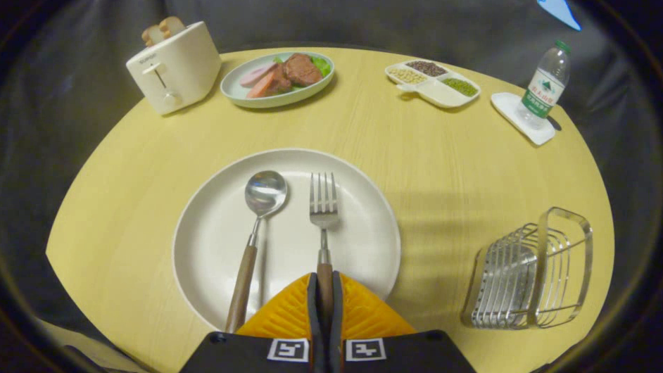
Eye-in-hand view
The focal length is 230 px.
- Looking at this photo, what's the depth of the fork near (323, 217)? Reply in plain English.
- The fork near (323, 217) sits about 20.7 cm away.
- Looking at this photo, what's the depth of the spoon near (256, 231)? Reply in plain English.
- The spoon near (256, 231) sits about 20.9 cm away.
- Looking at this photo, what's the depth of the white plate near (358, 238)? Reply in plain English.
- The white plate near (358, 238) sits about 21.4 cm away.
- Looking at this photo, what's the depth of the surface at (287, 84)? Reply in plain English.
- The surface at (287, 84) sits about 35.4 cm away.
